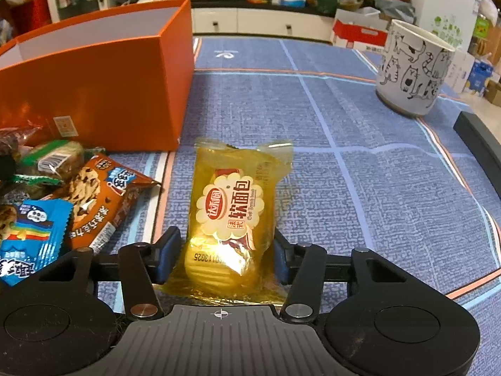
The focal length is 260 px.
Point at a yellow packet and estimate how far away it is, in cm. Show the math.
Location: (231, 224)
Edge pixels: (189, 211), (274, 221)
Span in pixels = sqrt((274 - 189)^2 + (221 - 211)^2) = 86 px
Actual span: about 4.1 cm
Depth = focal length * actual span / span in pixels = 260 * 4.1 / 86 = 12.4 cm
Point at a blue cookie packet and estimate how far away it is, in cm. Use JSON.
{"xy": [12, 241], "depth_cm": 11.3}
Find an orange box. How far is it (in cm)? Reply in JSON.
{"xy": [106, 79], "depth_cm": 17.1}
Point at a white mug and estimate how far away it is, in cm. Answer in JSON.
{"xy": [413, 69], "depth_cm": 23.1}
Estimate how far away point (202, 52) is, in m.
0.393
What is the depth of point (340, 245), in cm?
16.3
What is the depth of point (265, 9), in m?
1.212
